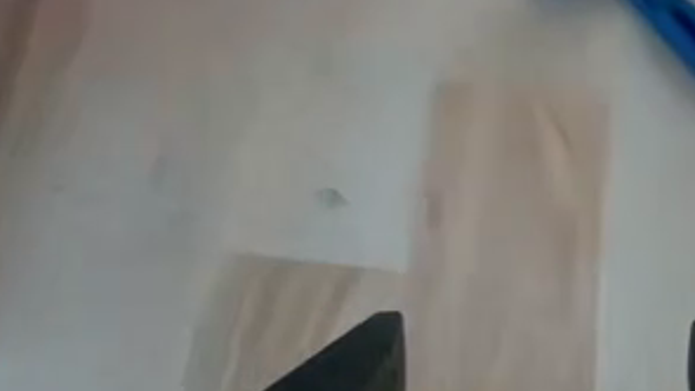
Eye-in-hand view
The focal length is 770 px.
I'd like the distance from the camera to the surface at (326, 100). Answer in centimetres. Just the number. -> 20.6
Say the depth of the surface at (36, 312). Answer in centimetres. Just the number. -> 18.8
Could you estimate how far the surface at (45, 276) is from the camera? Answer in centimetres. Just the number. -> 19.1
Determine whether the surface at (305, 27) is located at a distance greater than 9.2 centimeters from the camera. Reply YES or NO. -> YES
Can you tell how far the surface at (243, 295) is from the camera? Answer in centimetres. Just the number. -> 18.7
